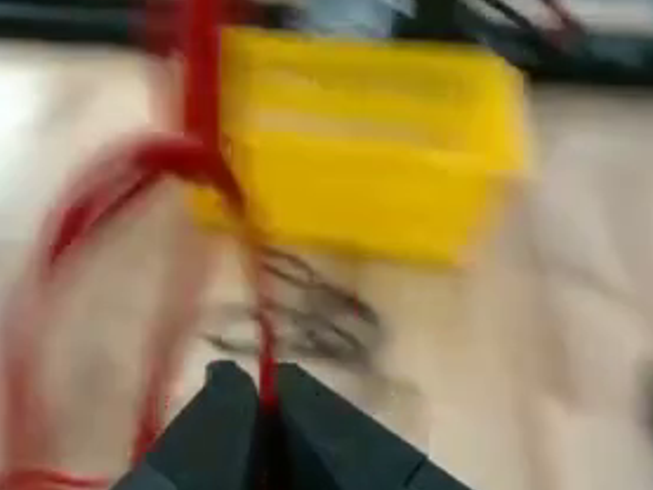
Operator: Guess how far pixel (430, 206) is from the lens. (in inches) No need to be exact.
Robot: Looks like 13 inches.
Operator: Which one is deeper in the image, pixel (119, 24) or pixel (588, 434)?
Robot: I'd go with pixel (119, 24).
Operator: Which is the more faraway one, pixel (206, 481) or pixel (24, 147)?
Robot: Pixel (24, 147) is further away.
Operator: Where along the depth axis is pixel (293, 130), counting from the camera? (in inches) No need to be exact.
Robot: Roughly 17 inches from the viewpoint.
